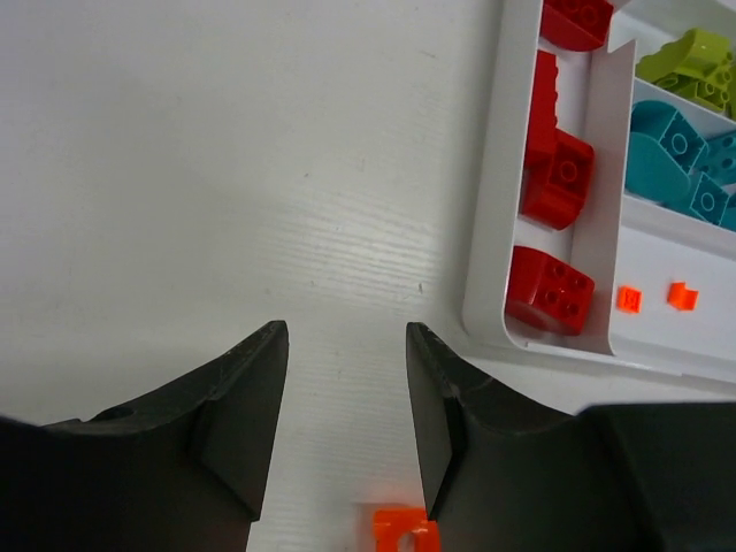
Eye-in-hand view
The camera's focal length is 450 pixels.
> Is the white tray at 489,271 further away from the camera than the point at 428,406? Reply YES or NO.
YES
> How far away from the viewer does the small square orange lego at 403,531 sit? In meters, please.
0.245 meters
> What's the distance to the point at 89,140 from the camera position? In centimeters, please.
21.9 centimeters
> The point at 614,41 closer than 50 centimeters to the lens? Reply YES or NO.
YES
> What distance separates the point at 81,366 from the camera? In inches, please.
8.4 inches
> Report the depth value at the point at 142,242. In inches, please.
8.8 inches
